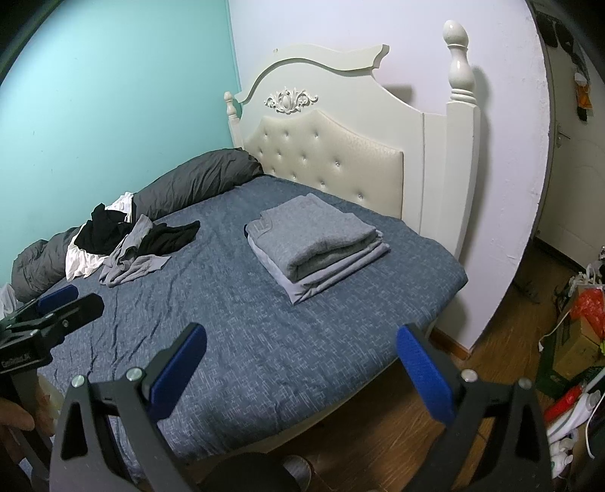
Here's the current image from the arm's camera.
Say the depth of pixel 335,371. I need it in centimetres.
approx. 33.9 centimetres

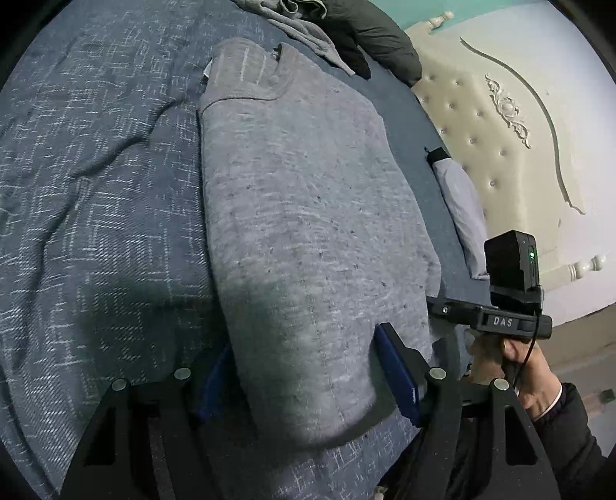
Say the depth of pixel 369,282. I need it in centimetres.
approx. 12.8 centimetres

